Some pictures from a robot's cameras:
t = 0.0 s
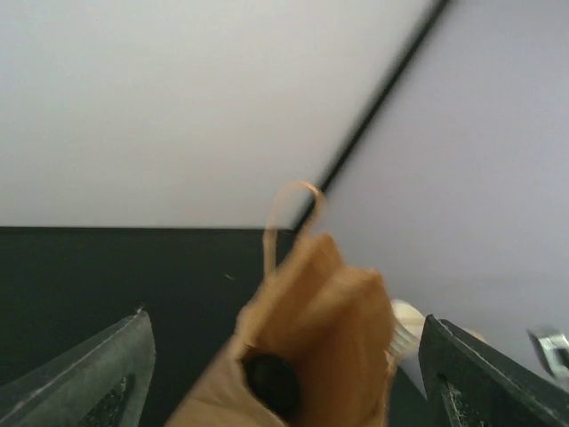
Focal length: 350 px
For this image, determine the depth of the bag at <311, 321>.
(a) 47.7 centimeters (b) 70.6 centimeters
a
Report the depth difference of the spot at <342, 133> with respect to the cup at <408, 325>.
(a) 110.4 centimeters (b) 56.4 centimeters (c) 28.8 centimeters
c
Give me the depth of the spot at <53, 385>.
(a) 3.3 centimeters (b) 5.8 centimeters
b
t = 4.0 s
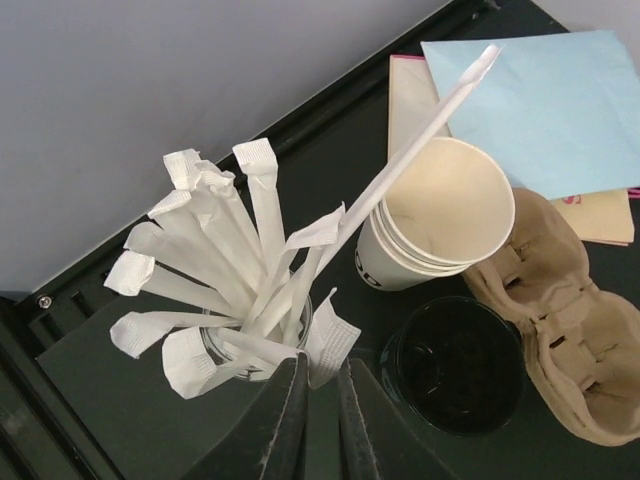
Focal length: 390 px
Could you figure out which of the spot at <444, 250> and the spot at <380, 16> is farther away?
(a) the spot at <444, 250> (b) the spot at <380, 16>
b
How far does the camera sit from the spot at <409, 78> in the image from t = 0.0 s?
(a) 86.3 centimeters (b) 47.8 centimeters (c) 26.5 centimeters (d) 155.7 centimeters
a
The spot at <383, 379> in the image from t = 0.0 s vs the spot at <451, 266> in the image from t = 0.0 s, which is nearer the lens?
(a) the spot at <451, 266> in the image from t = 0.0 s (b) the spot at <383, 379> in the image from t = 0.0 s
b
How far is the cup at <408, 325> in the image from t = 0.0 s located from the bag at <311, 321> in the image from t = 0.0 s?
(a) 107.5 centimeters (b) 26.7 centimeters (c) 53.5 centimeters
b
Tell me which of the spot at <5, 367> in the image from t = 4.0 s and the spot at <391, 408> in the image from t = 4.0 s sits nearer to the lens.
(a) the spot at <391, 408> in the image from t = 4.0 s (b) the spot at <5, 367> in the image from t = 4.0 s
a
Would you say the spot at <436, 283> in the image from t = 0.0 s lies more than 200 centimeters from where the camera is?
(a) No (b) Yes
a
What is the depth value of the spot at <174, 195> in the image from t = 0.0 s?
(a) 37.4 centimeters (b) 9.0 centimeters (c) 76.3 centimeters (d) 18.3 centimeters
c
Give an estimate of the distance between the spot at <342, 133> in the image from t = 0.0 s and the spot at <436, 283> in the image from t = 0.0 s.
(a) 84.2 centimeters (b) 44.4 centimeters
b
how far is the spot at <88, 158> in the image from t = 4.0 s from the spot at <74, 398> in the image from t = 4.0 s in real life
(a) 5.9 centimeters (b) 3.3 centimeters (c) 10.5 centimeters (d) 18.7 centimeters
d
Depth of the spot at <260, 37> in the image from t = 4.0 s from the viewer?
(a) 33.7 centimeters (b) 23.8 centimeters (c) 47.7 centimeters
a
